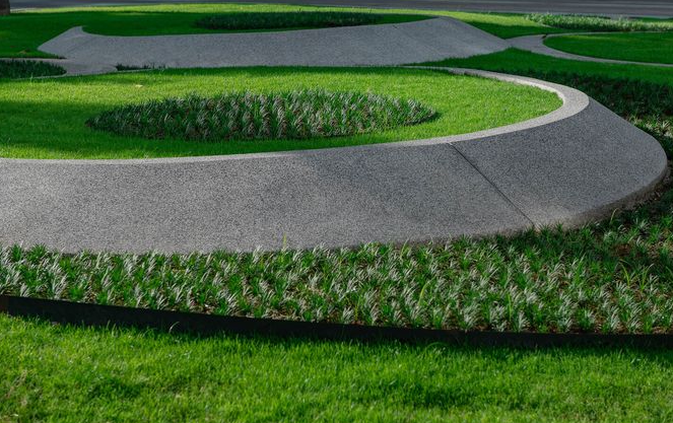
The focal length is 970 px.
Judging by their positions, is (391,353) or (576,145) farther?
(576,145)

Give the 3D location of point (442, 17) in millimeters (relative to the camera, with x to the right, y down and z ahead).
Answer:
(1816, -3336, 16691)

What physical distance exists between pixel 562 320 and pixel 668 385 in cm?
81

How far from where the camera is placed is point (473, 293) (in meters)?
5.58

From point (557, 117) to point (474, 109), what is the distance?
1.27m

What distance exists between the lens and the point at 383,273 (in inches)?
231

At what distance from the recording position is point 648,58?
1498 cm

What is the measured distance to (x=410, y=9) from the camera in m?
23.4

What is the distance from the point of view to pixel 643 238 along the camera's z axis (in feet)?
22.9

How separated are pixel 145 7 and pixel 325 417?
63.8 ft

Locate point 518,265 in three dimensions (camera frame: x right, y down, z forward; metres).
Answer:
(1.15, 0.34, 6.11)

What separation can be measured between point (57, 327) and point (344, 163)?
2.40 metres

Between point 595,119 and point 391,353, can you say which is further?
point 595,119

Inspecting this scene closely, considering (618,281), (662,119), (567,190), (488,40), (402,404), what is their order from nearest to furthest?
(402,404), (618,281), (567,190), (662,119), (488,40)

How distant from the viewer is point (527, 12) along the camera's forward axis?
24.8 m

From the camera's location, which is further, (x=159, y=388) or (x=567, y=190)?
(x=567, y=190)

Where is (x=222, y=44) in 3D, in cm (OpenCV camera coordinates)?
(-165, -243, 1410)

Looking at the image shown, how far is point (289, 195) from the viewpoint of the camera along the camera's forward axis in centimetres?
645

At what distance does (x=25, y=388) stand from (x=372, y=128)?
4592 mm

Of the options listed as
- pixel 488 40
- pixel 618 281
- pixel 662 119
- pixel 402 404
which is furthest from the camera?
pixel 488 40

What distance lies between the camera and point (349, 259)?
20.1 ft

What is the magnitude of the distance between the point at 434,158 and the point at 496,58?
28.3 feet

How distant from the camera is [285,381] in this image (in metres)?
4.54
